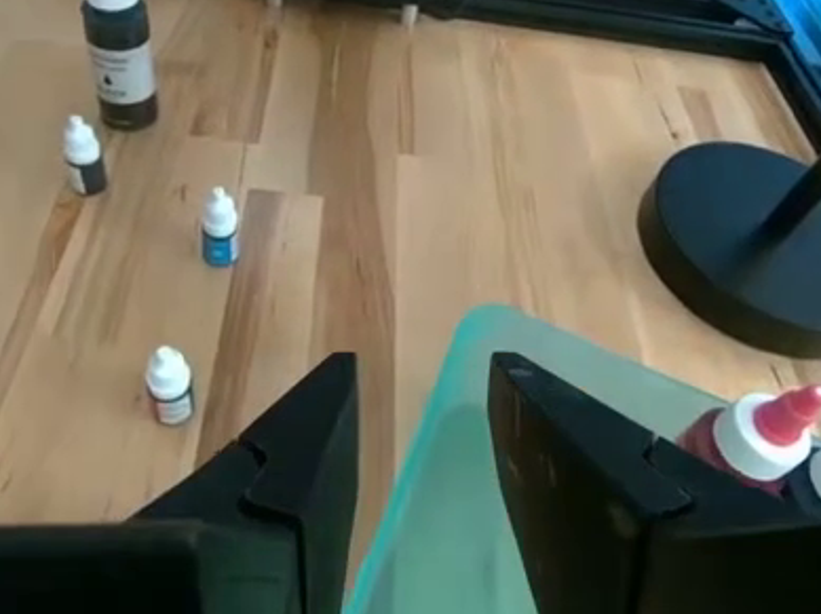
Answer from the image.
Input: If the wrist camera were remounted upside down, on which side of the small white bottle at (169, 372) would the gripper show up in its photos, left or right?
Output: Left
Input: To approach the pink-topped bottle at (746, 437), should a gripper at the image's centre head left or right in the picture?
Output: Right
Input: On a slide of this picture viewed from its reverse side, which way from the small white bottle at (169, 372) is the pink-topped bottle at (746, 437), left or right?
Output: Left
